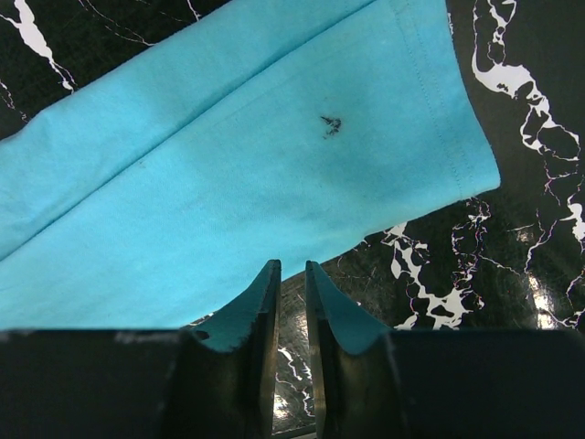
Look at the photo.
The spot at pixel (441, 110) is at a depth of 187 mm.
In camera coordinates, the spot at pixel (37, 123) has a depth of 196 mm.
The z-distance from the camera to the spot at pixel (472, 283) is 247 mm.
